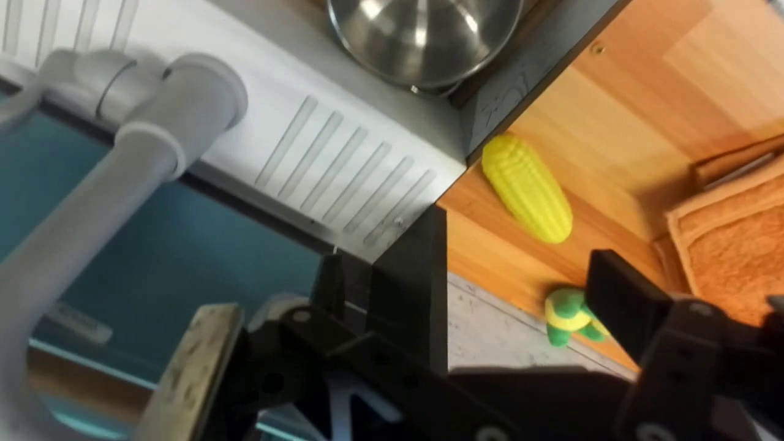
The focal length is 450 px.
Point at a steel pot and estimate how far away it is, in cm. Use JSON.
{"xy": [429, 39], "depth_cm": 30.4}
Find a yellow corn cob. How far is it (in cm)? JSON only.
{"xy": [527, 188], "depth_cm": 26.8}
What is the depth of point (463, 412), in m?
0.074
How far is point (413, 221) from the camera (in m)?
0.327
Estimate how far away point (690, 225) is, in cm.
28.5
